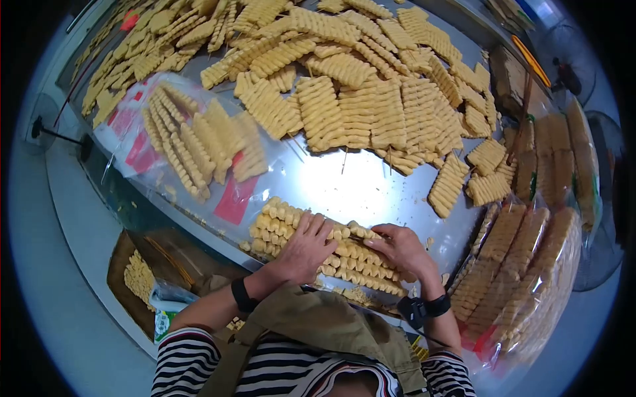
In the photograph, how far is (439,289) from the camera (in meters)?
0.272

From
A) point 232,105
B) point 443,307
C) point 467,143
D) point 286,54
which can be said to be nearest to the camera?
point 443,307

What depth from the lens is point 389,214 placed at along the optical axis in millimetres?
444

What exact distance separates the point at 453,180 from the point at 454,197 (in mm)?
44

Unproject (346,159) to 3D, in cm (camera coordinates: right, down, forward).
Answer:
(6.0, -8.6, 44.1)

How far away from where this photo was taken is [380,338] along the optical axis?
20.6cm

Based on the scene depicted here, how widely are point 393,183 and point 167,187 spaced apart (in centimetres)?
54.7

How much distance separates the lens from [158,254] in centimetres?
76.3

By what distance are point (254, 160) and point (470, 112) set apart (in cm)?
58.8

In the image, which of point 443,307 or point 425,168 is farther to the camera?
point 425,168

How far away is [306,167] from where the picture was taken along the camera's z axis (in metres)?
0.435

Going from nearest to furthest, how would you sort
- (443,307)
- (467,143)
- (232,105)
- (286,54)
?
(443,307) → (286,54) → (232,105) → (467,143)

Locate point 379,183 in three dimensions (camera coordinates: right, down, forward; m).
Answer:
(0.136, -0.035, 0.447)

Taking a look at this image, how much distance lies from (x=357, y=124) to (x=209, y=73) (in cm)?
42.9

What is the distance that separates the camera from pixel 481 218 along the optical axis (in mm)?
461

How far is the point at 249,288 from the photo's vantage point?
279mm

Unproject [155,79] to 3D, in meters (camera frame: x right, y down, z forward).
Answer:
(-0.537, -0.394, 0.417)

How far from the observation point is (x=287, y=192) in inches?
17.04

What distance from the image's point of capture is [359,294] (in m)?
0.419

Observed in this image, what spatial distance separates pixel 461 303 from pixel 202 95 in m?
0.834

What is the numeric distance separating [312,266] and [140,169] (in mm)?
508

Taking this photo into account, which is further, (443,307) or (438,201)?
(438,201)
